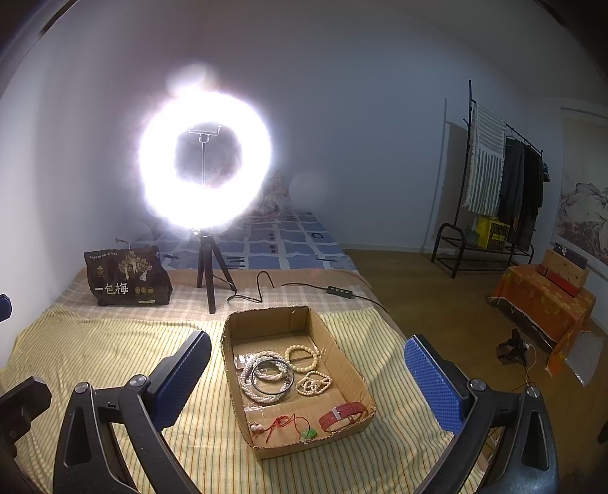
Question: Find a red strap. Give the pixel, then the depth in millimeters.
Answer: column 341, row 416, 241 millimeters

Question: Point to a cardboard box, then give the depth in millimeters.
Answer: column 344, row 364, 337 millimeters

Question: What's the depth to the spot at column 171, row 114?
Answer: ~331 millimeters

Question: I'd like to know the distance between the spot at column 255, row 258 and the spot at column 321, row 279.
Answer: ~280 millimeters

